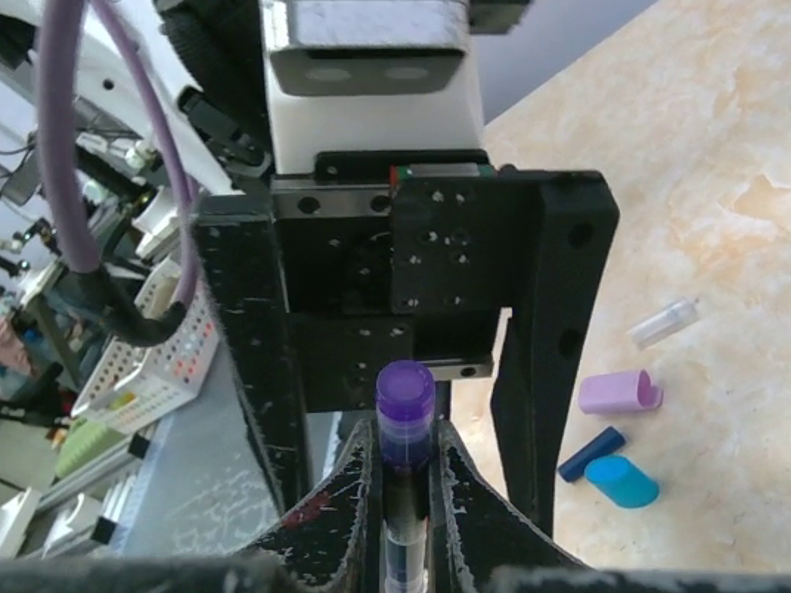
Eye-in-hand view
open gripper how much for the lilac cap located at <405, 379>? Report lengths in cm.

1.0cm

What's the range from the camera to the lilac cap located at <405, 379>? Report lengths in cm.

11.3cm

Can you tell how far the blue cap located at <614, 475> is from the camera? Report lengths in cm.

31.5cm

